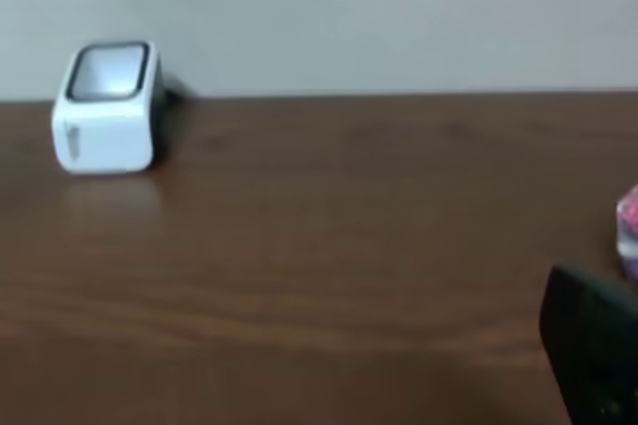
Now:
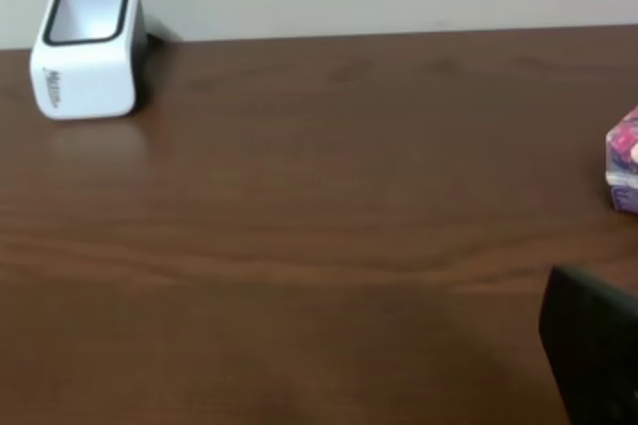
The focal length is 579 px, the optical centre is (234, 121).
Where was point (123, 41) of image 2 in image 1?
[142, 99]
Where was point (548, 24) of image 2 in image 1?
[556, 87]
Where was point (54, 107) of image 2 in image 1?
[73, 162]
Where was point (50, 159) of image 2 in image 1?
[68, 214]
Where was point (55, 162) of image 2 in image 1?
[73, 217]
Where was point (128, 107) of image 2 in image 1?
[146, 163]
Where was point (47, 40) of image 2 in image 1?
[68, 96]
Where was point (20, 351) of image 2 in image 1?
[37, 412]
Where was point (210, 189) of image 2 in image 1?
[225, 249]
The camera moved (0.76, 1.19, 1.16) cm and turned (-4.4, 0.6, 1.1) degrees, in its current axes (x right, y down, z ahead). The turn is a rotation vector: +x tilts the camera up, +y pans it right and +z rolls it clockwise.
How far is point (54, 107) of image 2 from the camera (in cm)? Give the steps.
In image 1: (73, 162)
Lens distortion: small
Corrected for the turn = (73, 162) rotated by (4.4, -0.6, -1.1) degrees = (67, 121)
Shift in y = 121 - 107 = 14 px
Pixels from centre = 121 - 121 = 0 px
Depth = (focal length * move down - pixels from centre * move ahead) / shift = (579 * 1.19 - 0 * 1.16) / 14 = (689.01 - 0) / 14 = 689.01 / 14 = 49.2 cm
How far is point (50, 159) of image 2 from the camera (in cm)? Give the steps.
In image 1: (68, 214)
Lens distortion: small
Corrected for the turn = (68, 214) rotated by (4.4, -0.6, -1.1) degrees = (64, 172)
Shift in x = 64 - 50 = 14 px
Pixels from centre = 64 - 234 = -170 px
Depth = (focal length * move right - pixels from centre * move ahead) / shift = (579 * 0.76 - (-170) * 1.16) / 14 = (440.04 - (-197.2)) / 14 = 637.24 / 14 = 45.5 cm
